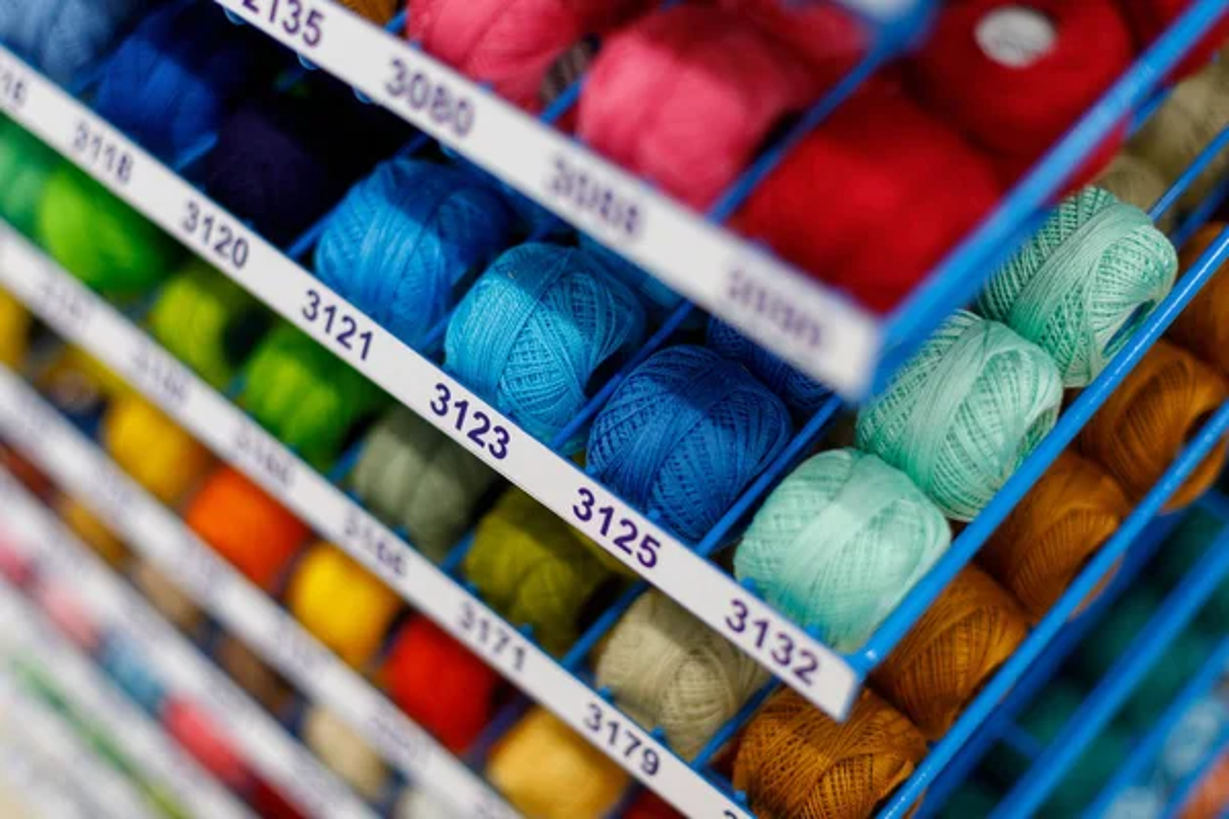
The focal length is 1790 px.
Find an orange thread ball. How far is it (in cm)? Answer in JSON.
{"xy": [951, 652], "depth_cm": 47.2}
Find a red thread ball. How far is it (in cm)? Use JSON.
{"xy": [871, 197], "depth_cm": 38.4}
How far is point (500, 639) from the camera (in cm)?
47.6
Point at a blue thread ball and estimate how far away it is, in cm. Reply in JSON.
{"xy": [687, 437], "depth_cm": 43.9}
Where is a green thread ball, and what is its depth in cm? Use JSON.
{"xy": [842, 545], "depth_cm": 41.8}
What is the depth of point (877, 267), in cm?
38.6
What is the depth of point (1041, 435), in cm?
44.5
